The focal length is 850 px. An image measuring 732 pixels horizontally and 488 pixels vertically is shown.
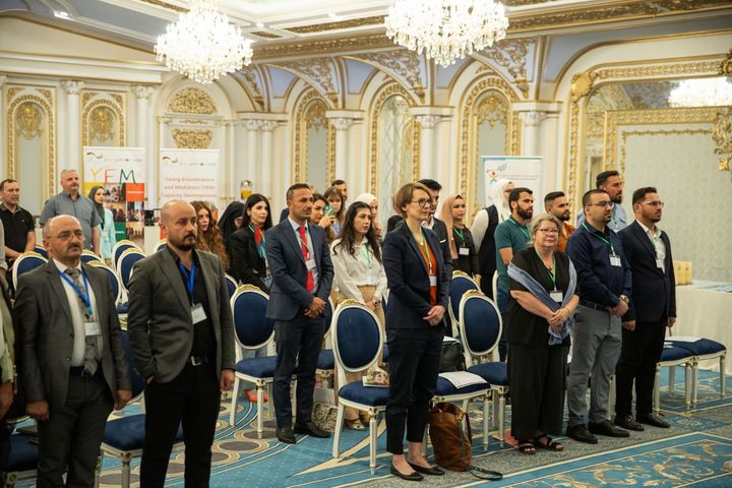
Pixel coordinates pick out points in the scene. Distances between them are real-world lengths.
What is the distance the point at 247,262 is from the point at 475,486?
263 centimetres

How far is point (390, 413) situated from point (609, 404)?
2302 mm

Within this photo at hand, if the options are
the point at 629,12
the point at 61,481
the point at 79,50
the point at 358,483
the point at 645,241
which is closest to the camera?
the point at 61,481

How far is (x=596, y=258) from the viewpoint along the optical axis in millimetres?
5340

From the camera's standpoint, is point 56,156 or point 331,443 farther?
point 56,156

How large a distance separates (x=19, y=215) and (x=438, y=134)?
20.7 ft

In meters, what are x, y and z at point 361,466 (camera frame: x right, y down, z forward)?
(-0.03, 1.25, 4.77)

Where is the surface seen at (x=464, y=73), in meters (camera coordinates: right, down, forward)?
(1.38, -2.39, 11.92)

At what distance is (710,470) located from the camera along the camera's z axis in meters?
4.83

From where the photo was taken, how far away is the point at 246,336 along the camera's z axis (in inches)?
226

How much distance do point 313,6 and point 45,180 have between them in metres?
5.25

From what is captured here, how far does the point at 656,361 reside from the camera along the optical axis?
231 inches

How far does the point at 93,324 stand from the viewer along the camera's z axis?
341 centimetres

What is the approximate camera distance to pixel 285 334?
16.8 feet

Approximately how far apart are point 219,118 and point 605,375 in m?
10.6

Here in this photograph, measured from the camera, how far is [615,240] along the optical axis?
544 centimetres

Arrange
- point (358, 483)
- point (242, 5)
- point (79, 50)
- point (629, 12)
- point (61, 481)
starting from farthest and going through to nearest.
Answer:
point (79, 50) → point (242, 5) → point (629, 12) → point (358, 483) → point (61, 481)

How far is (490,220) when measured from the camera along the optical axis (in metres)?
7.23

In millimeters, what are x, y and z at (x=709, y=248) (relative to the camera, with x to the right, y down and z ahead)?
(3980, 53, 9852)

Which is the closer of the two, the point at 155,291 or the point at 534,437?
the point at 155,291

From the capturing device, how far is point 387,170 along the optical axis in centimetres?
1335

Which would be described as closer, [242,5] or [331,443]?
[331,443]

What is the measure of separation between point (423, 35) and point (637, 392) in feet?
12.7
